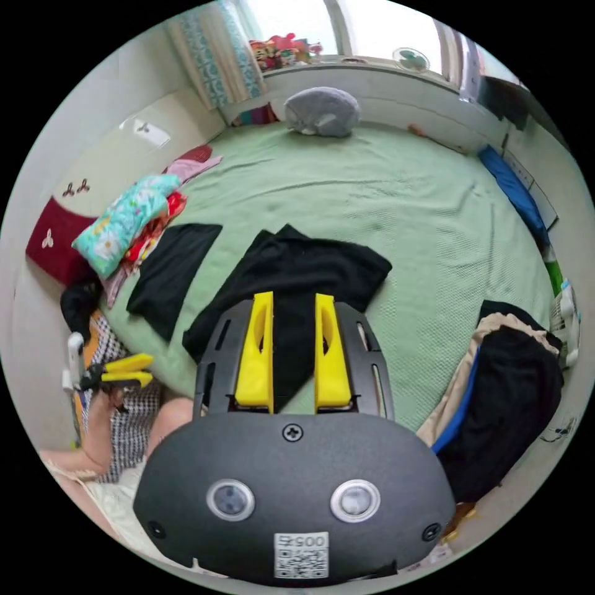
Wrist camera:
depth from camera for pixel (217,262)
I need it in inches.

Roughly 16.7in from the viewpoint.

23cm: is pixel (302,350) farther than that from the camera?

Yes

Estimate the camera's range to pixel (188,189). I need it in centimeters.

About 67.3cm.

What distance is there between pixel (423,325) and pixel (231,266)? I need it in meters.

Somewhere around 0.448m.

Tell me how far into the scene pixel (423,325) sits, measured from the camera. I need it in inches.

About 10.9in.

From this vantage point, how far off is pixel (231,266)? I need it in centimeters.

41.1cm or so.

